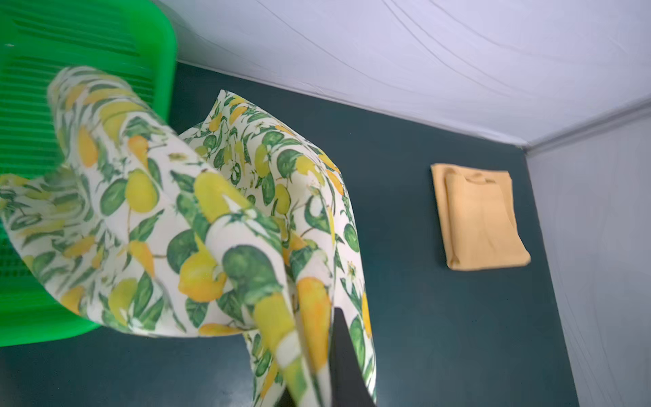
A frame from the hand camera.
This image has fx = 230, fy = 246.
Distance of the spot at pixel 493,231 from the lens in metres?
Answer: 0.506 m.
Distance of the spot at pixel 554,319 from the lens in metres?
Answer: 0.537 m.
Distance of the spot at pixel 482,356 from the lens in metres?
Answer: 0.455 m.
